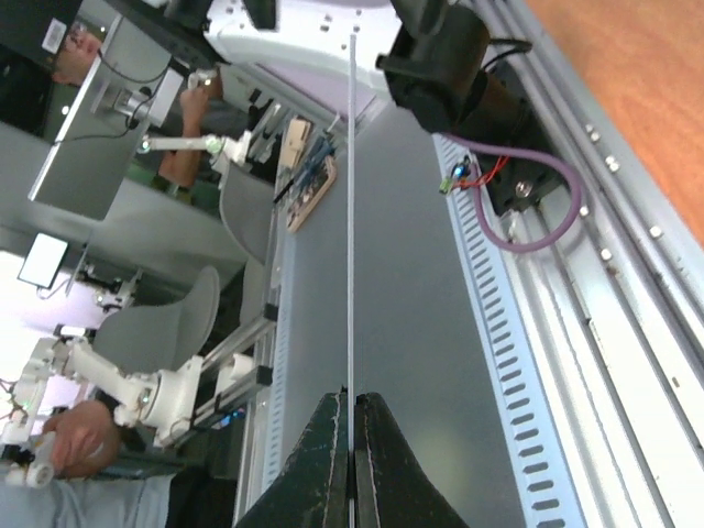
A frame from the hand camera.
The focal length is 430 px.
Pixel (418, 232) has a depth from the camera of 49.6 cm.
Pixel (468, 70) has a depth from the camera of 34.4 cm.
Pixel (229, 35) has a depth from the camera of 40.4 cm.
